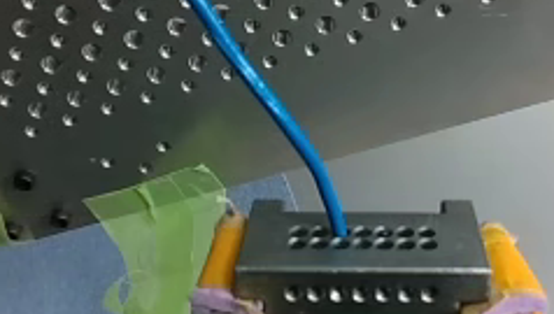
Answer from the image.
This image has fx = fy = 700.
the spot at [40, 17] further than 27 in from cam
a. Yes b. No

b

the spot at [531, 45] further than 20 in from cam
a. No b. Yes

a

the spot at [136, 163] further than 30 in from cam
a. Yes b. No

b

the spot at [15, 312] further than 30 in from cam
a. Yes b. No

b

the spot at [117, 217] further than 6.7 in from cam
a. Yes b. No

a

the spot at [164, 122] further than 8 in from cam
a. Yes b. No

a

